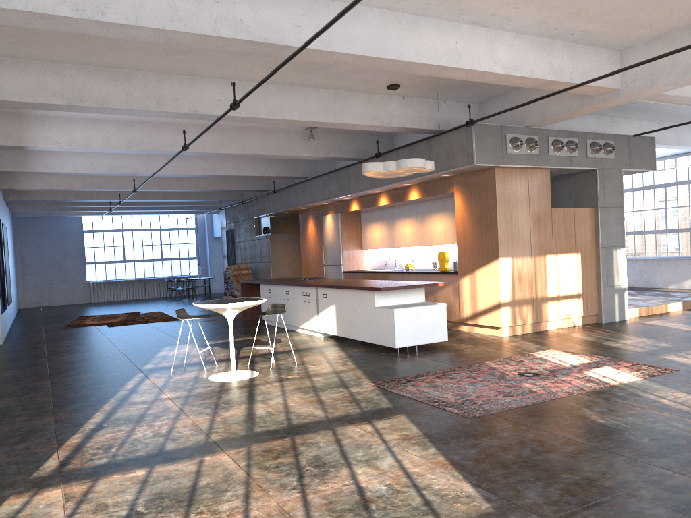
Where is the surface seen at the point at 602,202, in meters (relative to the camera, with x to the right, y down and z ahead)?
(4.06, -1.22, 10.48)

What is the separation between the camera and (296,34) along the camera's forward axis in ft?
18.8

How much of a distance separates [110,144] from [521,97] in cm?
696

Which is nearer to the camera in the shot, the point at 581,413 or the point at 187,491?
the point at 187,491

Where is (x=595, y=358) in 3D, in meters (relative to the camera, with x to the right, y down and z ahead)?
(2.74, 1.05, 7.28)

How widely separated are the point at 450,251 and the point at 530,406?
670cm

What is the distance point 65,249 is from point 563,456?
80.2ft

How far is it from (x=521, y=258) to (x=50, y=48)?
7.14m

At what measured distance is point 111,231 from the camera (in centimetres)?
2511

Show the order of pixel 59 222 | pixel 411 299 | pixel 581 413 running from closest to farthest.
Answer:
pixel 581 413, pixel 411 299, pixel 59 222

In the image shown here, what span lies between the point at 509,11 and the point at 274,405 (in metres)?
4.81

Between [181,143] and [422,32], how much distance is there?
5956mm

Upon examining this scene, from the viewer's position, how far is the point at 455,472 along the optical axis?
3883 mm

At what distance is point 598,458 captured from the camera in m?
4.00

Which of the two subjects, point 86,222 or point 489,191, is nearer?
point 489,191

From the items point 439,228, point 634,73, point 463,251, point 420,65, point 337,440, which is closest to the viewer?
point 337,440

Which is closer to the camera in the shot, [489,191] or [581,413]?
[581,413]

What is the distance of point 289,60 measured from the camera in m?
5.67

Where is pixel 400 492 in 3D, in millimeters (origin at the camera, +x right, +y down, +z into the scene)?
(180, 1330, 3613)

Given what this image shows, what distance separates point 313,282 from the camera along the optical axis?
1117 centimetres

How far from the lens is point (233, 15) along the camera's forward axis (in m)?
5.43

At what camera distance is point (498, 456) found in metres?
4.14

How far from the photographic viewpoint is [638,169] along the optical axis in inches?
431
